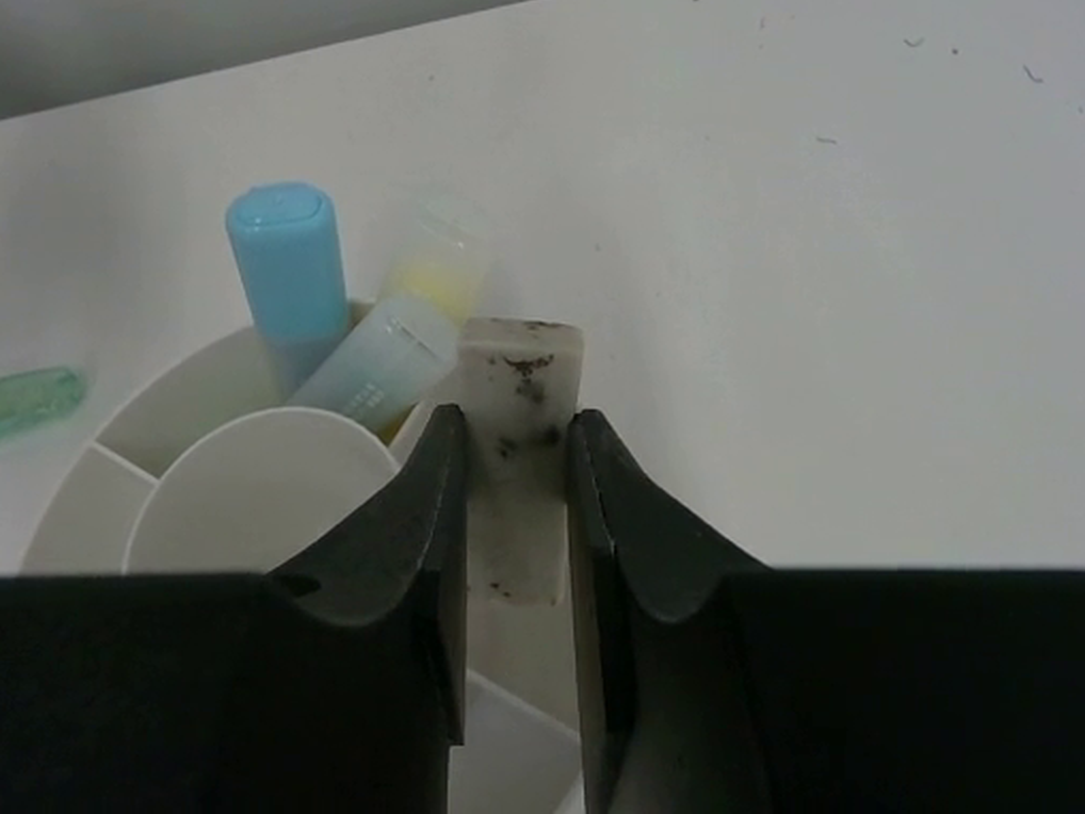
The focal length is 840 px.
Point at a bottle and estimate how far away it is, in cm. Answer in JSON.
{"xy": [282, 226], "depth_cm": 18.4}
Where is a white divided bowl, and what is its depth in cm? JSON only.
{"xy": [514, 766], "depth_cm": 17.6}
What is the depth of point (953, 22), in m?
0.39
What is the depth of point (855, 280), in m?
0.32
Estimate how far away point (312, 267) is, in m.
0.19
